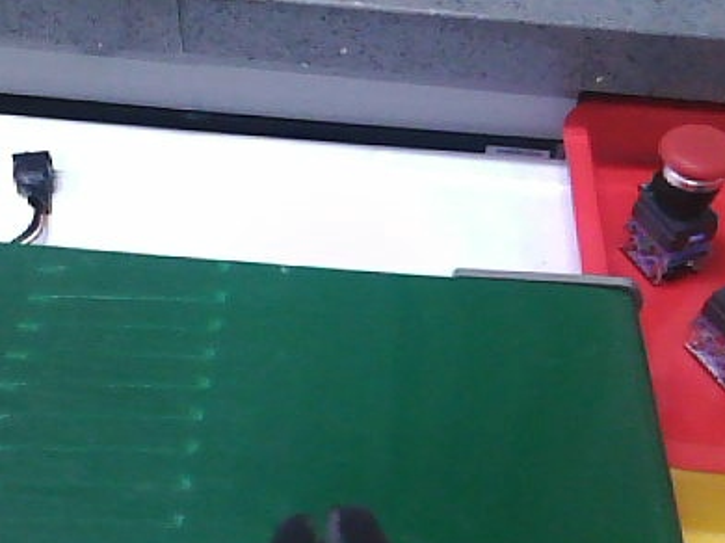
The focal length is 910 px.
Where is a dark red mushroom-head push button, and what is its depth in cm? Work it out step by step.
Position in the image: (673, 224)
Opposite edges: (652, 280), (708, 126)
Apparent size = sqrt((708 - 652)^2 + (280 - 126)^2) = 164 px
Actual size ≈ 8.1 cm
Depth = focal length * actual size / apparent size = 910 * 8.1 / 164 = 44.9 cm
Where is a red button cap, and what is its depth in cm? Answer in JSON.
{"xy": [699, 151], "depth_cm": 43.1}
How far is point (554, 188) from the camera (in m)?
0.534
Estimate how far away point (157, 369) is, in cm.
35.3
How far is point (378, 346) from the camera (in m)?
0.363
